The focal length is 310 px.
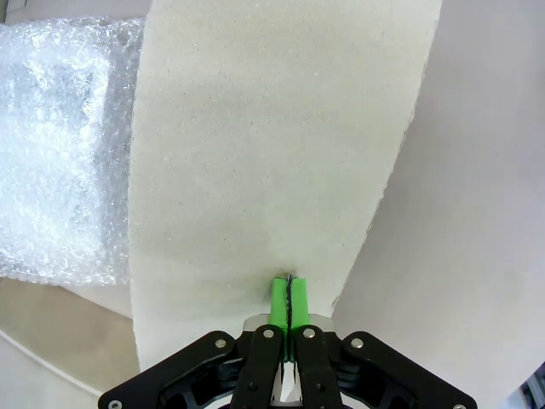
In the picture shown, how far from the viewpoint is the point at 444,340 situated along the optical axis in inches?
10.17

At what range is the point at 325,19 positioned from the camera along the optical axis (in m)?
0.092

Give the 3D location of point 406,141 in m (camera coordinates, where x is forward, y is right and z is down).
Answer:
(0.188, 0.088, -0.047)

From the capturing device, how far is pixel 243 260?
132 millimetres

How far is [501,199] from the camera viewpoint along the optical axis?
193 mm

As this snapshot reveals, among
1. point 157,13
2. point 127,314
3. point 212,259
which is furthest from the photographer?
point 127,314

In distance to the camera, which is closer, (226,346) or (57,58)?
(226,346)

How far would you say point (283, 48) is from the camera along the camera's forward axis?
97 mm

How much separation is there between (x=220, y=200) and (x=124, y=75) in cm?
14.4

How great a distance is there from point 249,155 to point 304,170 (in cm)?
2.2

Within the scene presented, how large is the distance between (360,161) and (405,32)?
0.054 meters

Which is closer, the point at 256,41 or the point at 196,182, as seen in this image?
the point at 256,41

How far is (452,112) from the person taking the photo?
6.86 inches

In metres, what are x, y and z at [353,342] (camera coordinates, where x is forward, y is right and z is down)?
(0.097, 0.027, 0.045)

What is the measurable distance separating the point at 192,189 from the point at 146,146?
25 mm

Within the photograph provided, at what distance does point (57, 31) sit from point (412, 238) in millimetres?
327

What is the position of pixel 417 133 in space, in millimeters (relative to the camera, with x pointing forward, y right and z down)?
(184, 95, -52)

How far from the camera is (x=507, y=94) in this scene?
0.525ft

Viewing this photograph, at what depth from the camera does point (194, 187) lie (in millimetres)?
117

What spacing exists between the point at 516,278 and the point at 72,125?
0.411m

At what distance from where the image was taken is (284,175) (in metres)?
0.117

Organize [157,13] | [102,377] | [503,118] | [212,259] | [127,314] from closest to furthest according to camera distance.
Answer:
[157,13]
[212,259]
[503,118]
[102,377]
[127,314]

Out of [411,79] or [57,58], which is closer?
[411,79]
